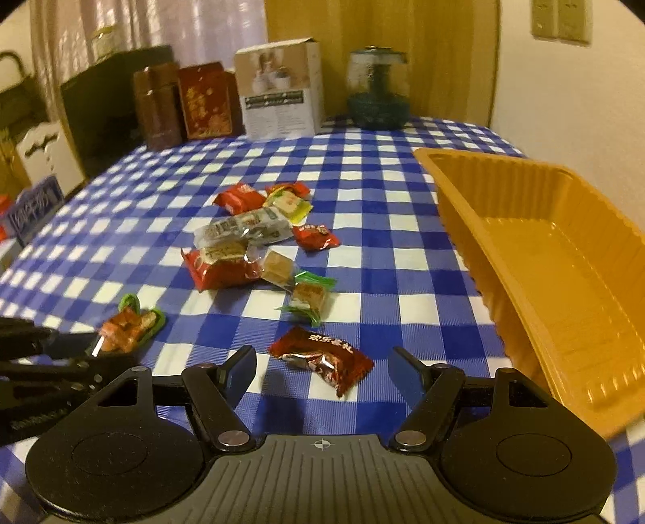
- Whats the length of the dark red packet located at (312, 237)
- About 3.3 centimeters
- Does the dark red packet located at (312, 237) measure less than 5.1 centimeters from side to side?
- Yes
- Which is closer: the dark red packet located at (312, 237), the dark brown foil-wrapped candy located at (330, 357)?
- The dark brown foil-wrapped candy
